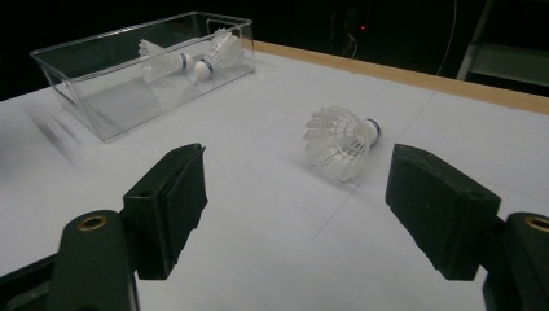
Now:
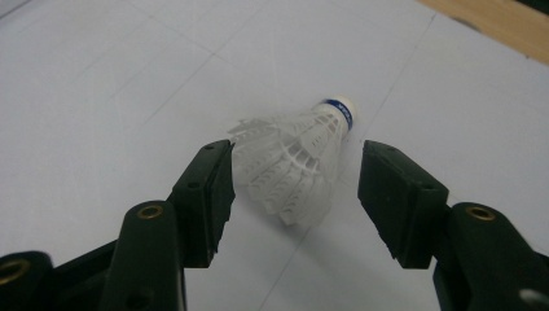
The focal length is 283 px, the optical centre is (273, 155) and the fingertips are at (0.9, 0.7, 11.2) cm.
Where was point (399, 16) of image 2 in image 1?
[409, 94]
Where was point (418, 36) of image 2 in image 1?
[424, 102]
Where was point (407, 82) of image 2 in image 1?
[419, 122]
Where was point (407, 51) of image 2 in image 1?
[417, 108]
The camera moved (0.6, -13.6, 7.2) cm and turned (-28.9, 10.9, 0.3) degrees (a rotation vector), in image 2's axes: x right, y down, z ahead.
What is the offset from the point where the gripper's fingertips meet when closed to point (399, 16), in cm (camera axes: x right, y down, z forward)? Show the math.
In image 1: (409, 94)
Lens distortion: small
With the camera's turn undone = (409, 94) rotated by (28.9, -10.9, -0.3) degrees = (373, -78)
Shift in y = -78 - 16 = -94 px
Pixels from centre = -78 - 155 = -233 px
Depth = (focal length * move down - pixels from centre * move ahead) / shift = (283 * (-13.6) - (-233) * 7.2) / (-94) = (-3848.8 - (-1677.6)) / (-94) = -2171.2 / (-94) = 23.1 cm
Right of the camera: about 10.4 cm
Down from the camera: about -11.5 cm
Offset = (right, down, depth) - fingertips = (10.4, -11.5, 23.1) - (0.9, 0.7, 11.2) = (9.5, -12.2, 11.9) cm
Would closing now pinch that exact spot? no
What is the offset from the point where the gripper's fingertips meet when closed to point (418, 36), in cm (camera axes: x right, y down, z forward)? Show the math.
In image 1: (424, 102)
Lens distortion: small
With the camera's turn undone = (424, 102) rotated by (28.9, -10.9, -0.3) degrees = (387, -65)
Shift in y = -65 - 36 = -101 px
Pixels from centre = -65 - 155 = -220 px
Depth = (focal length * move down - pixels from centre * move ahead) / shift = (283 * (-13.6) - (-220) * 7.2) / (-101) = (-3848.8 - (-1584)) / (-101) = -2264.8 / (-101) = 22.4 cm
Right of the camera: about 11.6 cm
Down from the camera: about -9.5 cm
Offset = (right, down, depth) - fingertips = (11.6, -9.5, 22.4) - (0.9, 0.7, 11.2) = (10.7, -10.2, 11.2) cm
Would closing now pinch that exact spot? no
